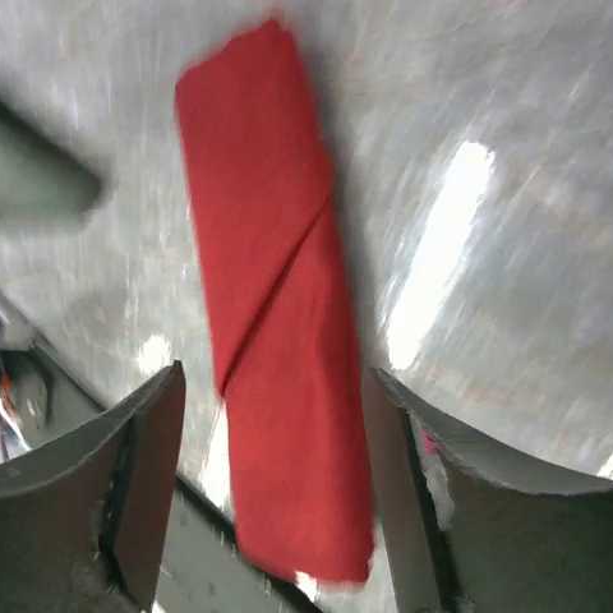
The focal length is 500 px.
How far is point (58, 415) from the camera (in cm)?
46.3
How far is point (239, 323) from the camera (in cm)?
25.7
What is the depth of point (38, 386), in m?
0.46
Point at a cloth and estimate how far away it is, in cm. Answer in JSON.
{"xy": [258, 160], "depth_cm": 23.6}
